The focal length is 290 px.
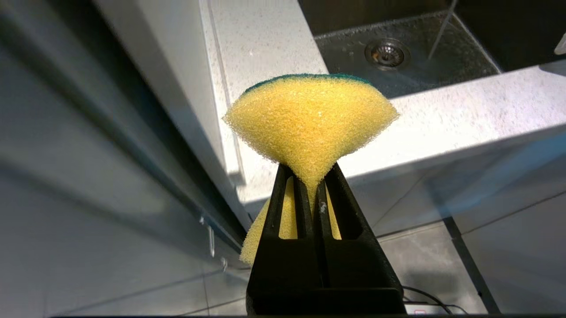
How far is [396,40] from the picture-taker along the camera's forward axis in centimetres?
77.0

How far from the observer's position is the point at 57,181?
4.33 inches

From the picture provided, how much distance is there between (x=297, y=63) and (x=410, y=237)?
96.3cm

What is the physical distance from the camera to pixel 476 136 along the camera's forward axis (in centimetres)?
37.8

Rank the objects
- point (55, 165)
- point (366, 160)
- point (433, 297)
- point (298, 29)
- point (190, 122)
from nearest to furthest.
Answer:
point (55, 165) < point (190, 122) < point (366, 160) < point (298, 29) < point (433, 297)

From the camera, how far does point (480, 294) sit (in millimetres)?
1038

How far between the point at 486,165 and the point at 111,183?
58.7cm

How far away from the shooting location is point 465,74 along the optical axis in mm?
707

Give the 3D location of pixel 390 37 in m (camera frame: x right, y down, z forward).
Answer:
(0.287, -0.341, 0.775)

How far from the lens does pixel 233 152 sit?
1.108 ft

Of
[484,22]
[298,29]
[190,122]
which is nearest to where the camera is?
[190,122]

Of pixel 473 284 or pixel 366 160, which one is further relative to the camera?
pixel 473 284

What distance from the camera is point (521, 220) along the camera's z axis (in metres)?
0.76

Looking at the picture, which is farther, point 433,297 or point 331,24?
point 433,297

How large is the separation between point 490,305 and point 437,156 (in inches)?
37.67

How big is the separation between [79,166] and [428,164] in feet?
1.29

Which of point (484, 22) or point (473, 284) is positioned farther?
point (473, 284)

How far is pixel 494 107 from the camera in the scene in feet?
1.31

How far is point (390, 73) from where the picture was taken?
0.73 m

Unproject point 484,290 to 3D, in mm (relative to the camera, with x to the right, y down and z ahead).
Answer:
(714, 456, 1018)

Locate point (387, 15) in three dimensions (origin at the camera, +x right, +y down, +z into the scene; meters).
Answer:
(0.282, -0.406, 0.785)

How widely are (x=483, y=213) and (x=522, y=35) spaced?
1.749ft

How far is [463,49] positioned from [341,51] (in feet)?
1.02
